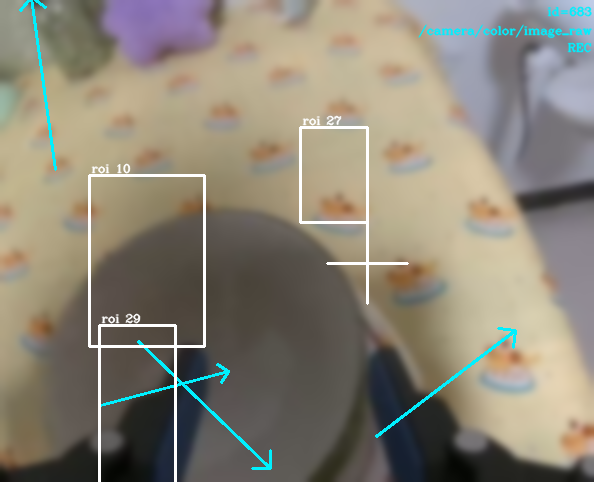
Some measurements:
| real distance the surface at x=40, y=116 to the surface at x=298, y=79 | 33.0 centimetres |
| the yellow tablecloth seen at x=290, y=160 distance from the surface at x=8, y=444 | 32.9 centimetres |
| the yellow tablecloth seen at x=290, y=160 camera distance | 36.5 centimetres |
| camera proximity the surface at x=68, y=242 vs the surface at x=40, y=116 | the surface at x=68, y=242 |
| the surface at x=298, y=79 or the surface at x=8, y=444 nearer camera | the surface at x=8, y=444 |
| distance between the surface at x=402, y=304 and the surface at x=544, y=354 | 10.5 centimetres |
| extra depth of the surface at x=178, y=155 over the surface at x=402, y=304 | 10.5 centimetres |
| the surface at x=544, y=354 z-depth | 24.7 centimetres |
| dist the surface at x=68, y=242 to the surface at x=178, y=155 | 12.8 centimetres |
